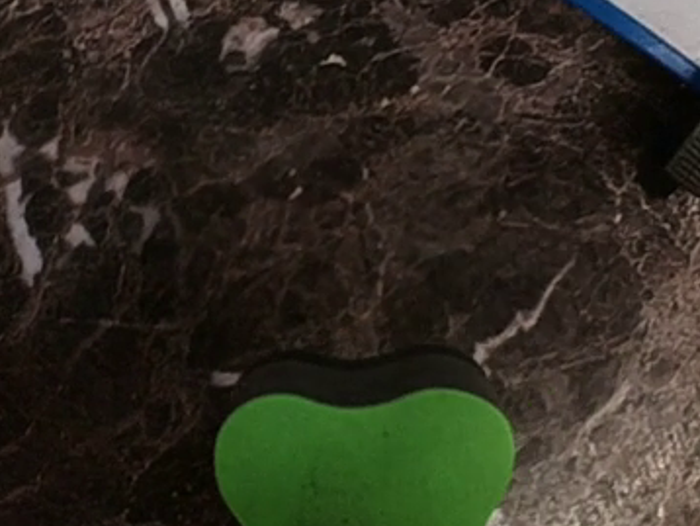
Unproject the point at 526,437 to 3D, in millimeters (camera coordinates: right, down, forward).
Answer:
(43, 43, 157)

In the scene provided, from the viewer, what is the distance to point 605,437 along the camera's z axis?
6.28 inches

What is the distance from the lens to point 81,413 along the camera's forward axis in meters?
0.146

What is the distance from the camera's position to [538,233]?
0.540 ft

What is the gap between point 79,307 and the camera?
0.488 feet

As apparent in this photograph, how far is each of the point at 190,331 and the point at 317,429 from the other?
7.7 centimetres

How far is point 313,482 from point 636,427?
11.3cm

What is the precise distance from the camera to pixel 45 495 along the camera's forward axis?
0.466 ft

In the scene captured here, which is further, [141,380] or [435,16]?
[435,16]

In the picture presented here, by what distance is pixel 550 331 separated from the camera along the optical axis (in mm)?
162

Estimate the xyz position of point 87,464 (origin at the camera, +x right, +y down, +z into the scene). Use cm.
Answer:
(-6.1, 4.8, 14.4)

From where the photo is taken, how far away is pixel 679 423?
16.3 cm

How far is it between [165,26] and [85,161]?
40mm

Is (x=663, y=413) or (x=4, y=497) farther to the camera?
(x=663, y=413)

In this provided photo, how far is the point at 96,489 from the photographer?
5.67 inches

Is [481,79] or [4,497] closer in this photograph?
[4,497]

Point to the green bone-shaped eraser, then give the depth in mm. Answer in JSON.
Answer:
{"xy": [362, 501], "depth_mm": 82}

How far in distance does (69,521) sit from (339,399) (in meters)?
0.098
